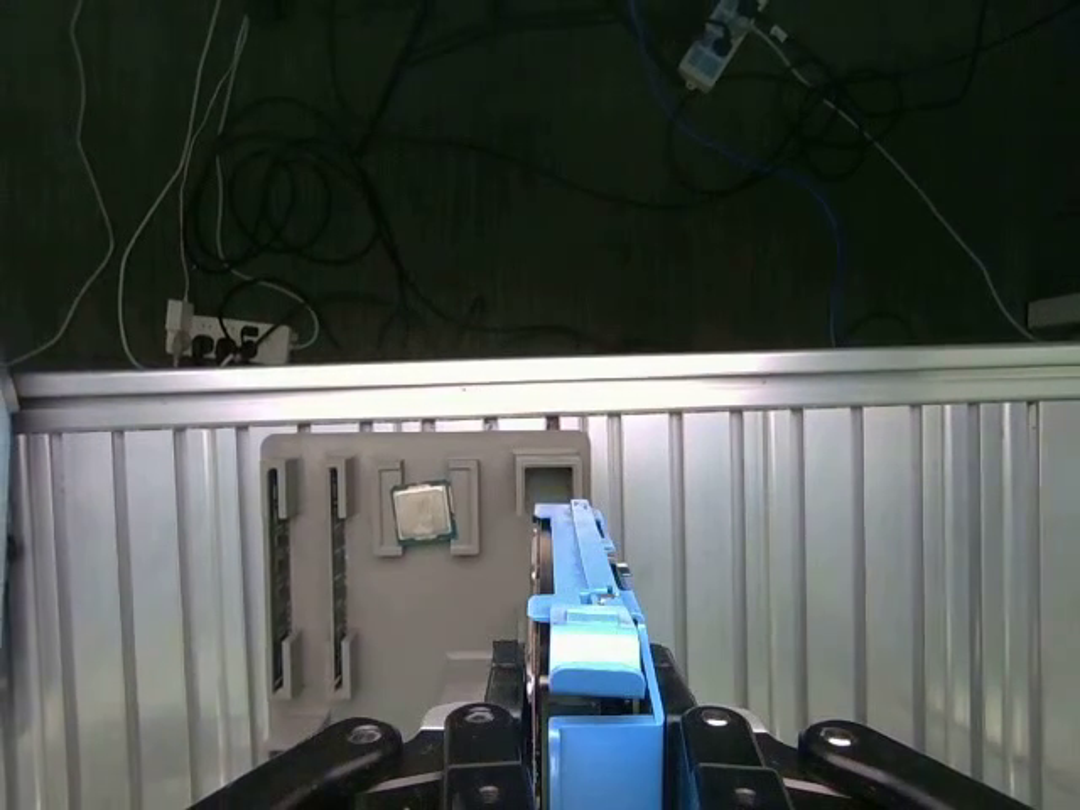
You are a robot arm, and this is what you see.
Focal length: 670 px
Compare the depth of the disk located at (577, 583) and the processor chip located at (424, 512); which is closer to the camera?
disk
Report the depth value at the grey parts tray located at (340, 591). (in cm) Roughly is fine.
41
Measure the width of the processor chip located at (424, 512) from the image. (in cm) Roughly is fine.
4
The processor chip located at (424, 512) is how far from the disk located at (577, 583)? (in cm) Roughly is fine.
26
